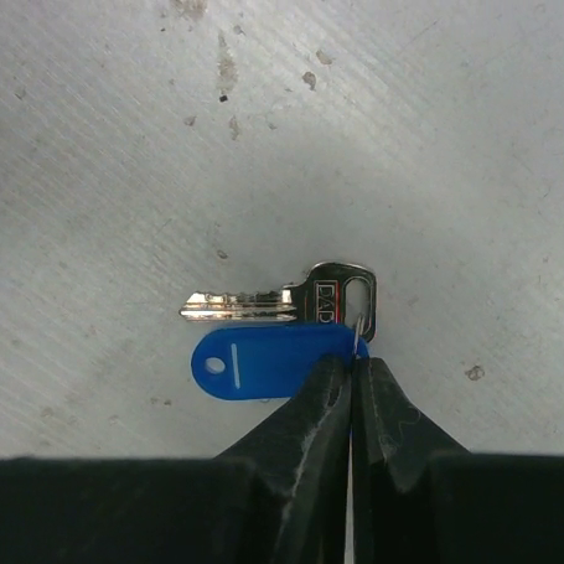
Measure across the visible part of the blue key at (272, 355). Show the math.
Real span ≈ 2.0 cm
Endpoints: (271, 326), (275, 397)
Span in pixels = sqrt((275 - 271)^2 + (397 - 326)^2) = 71 px
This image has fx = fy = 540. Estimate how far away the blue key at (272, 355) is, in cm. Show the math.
Depth = focal length * real span / span in pixels = 540 * 2.0 / 71 = 15.2 cm
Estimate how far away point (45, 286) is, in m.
0.140
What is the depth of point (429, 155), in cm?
14.4
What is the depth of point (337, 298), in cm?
15.0
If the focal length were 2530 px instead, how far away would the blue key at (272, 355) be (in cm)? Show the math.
Depth = focal length * real span / span in pixels = 2530 * 2.0 / 71 = 71.3 cm
